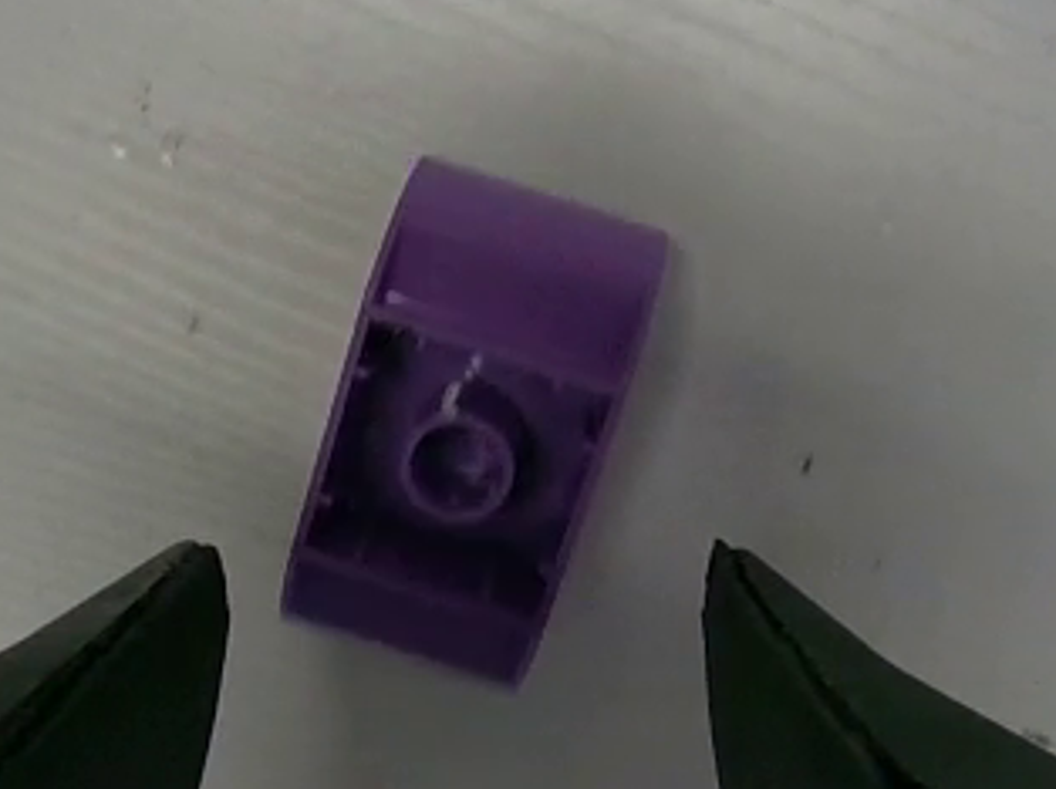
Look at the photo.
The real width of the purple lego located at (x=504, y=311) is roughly 0.031 meters.
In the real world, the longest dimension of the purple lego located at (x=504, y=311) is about 0.057 meters.
